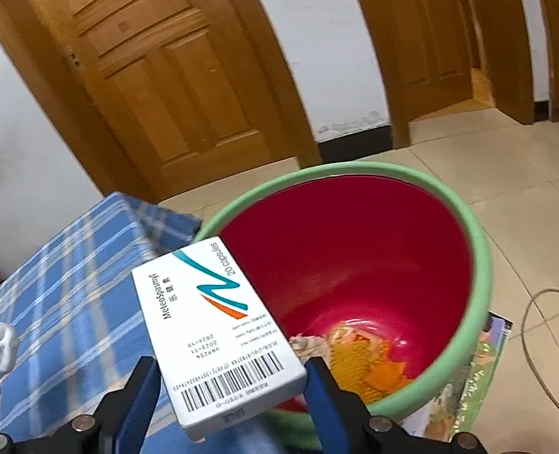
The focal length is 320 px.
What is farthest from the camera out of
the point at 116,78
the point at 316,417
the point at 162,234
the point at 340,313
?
the point at 116,78

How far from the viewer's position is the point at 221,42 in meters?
1.186

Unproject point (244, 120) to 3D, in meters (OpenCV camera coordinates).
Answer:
(-0.148, -0.509, 1.427)

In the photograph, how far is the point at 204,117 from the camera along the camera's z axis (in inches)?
54.97

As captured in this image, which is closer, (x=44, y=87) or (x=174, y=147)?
(x=44, y=87)

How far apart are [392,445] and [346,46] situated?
1.288 metres

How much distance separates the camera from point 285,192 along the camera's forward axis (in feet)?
1.040

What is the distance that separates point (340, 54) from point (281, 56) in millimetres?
234

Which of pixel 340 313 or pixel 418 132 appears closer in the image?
pixel 340 313

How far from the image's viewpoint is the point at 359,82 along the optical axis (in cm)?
116.4

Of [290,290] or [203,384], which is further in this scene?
[290,290]

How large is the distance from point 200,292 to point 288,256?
0.229 m

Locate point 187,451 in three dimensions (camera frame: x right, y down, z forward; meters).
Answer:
(-0.042, 0.108, 0.118)

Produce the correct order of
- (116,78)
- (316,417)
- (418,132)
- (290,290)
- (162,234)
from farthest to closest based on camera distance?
(418,132), (116,78), (162,234), (290,290), (316,417)

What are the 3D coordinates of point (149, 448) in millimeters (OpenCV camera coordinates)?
(-65, 114, 122)

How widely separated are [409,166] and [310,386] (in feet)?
4.213

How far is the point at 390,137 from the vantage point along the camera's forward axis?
1313 millimetres

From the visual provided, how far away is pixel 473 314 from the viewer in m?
0.151

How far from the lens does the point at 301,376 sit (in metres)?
0.099

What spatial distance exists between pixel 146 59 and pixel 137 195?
2.237ft

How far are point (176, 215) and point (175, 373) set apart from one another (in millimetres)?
468

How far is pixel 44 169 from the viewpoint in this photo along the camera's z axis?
3.790 feet

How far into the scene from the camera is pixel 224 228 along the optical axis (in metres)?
0.296
